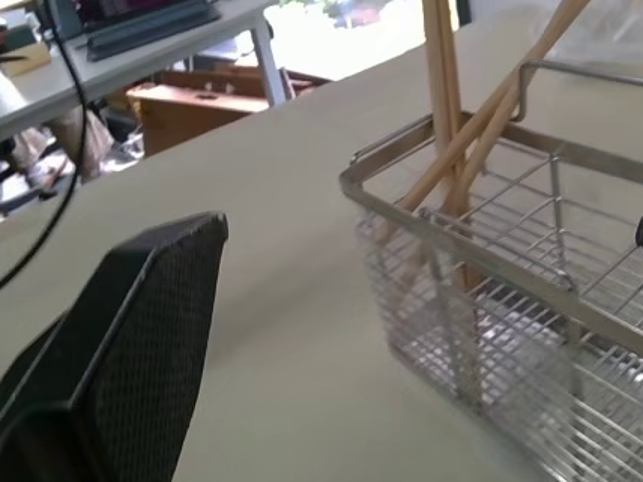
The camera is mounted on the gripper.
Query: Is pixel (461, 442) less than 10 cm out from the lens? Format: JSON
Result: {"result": false}
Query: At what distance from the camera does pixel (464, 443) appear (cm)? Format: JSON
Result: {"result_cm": 31.3}
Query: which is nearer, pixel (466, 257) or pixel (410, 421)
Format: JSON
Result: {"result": "pixel (466, 257)"}
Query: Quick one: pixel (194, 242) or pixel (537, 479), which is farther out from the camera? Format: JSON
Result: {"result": "pixel (537, 479)"}
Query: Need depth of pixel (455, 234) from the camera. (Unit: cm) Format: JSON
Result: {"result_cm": 23.8}
